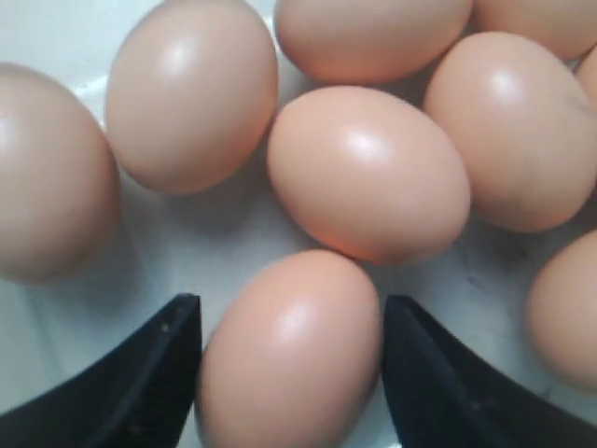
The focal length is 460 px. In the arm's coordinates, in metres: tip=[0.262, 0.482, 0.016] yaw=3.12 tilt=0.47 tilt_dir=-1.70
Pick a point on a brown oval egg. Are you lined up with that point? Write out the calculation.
Brown oval egg: at (191, 98)
Where the gripper would land: (295, 326)
Offset right in the picture ≈ -0.026 m
Offset up in the picture ≈ 0.053 m
Picture right, in the arm's axes = (cos(yaw), sin(yaw)) = (cos(3.12), sin(3.12)) = (-1.000, 0.022)
Picture up, in the arm's axes = (-sin(yaw), cos(yaw)) = (-0.022, -1.000)
Move = offset right × picture right + offset up × picture up = -0.026 × (-1.000, 0.022) + 0.053 × (-0.022, -1.000) = (0.025, -0.054) m
Goal = tip + move = (0.262, 0.482) + (0.025, -0.054) = (0.287, 0.428) m
Length of the move = √(0.025² + (-0.054)²) = 0.060 m
Lined up (within 0.02 m)? 0.060 ≥ 0.02, so no
